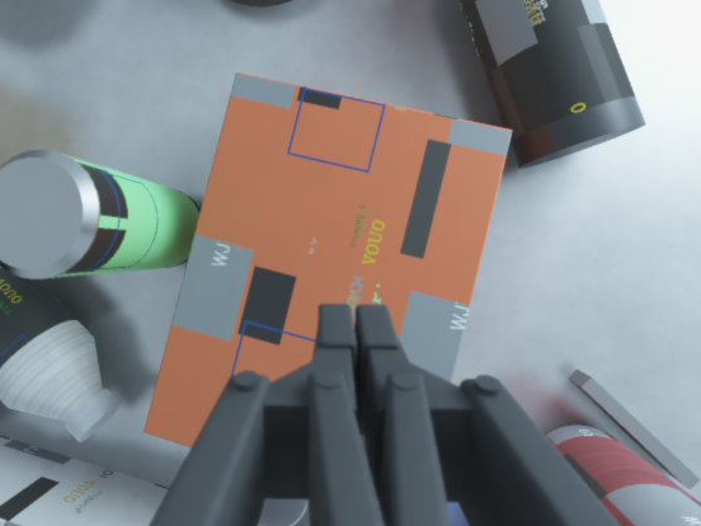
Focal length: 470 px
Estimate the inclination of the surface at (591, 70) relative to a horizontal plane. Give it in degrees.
6
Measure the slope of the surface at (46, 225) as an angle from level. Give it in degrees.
0
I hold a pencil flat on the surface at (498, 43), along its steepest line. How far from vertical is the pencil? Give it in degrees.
30
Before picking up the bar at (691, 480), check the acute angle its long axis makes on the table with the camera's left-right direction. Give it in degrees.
44
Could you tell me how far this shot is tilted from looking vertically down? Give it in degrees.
2
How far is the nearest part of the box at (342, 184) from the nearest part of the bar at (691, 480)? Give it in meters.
0.082
